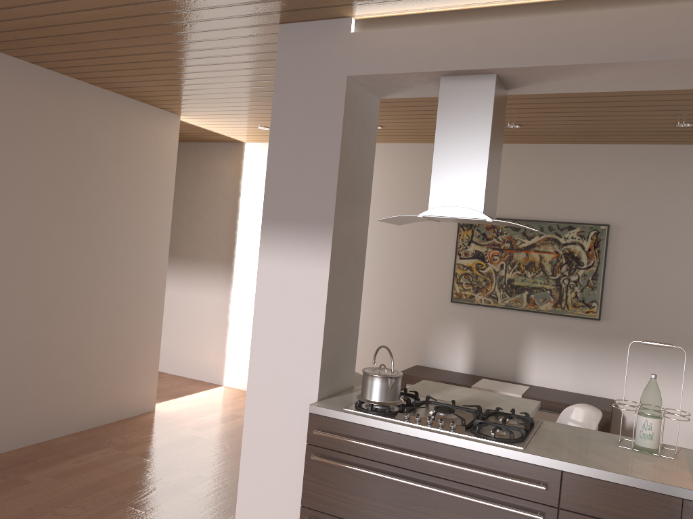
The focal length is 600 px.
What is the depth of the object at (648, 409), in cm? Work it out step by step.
Opposite edges: (654, 374), (645, 452)
Real size ≈ 32.5 cm
Size in pixels = √((654 − 645)² + (452 − 374)²) = 79 px
Distance from the camera = focal length × real size / size in pixels = 600 × 32.5 / 79 = 246.8 cm
